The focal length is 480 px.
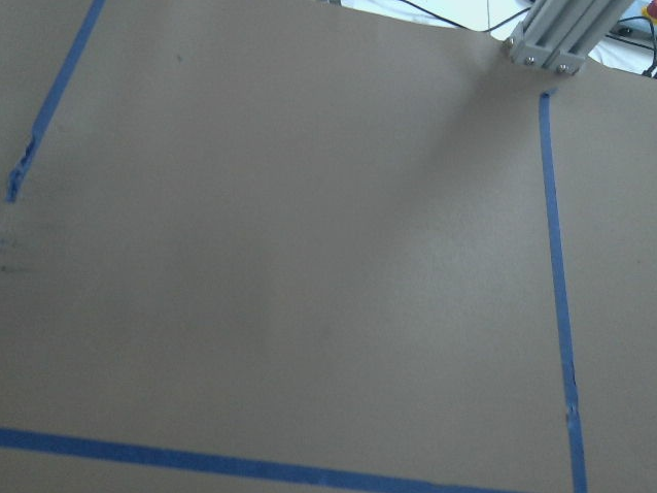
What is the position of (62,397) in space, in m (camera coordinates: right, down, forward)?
(-0.153, 0.087, 0.275)

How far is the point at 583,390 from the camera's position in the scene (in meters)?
0.329

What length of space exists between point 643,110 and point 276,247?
0.380m

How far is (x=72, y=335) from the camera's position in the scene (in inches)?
11.38

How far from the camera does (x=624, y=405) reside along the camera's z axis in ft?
1.081

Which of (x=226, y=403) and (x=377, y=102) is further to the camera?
(x=377, y=102)

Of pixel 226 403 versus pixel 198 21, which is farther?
pixel 198 21

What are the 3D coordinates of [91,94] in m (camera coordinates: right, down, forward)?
(-0.179, -0.114, 0.361)

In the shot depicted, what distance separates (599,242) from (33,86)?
0.453 m

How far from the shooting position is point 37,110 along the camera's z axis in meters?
0.347

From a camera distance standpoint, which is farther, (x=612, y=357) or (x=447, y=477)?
(x=612, y=357)

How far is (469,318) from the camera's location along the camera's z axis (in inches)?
13.27

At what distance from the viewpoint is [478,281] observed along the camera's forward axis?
1.152 ft

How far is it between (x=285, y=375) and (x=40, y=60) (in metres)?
0.303

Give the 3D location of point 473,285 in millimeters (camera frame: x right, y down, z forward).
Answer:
(105, 28, 349)

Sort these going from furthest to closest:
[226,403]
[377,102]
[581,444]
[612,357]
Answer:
[377,102] → [612,357] → [581,444] → [226,403]

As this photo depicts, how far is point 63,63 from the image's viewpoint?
368 mm

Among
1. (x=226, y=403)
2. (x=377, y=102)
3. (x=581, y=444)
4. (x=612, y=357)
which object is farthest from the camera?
(x=377, y=102)

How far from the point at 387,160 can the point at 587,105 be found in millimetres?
213

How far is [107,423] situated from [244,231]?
14.5 centimetres

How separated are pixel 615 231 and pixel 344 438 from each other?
27.9 cm

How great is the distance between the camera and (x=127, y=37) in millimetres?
389

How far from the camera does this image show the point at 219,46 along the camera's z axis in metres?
0.401
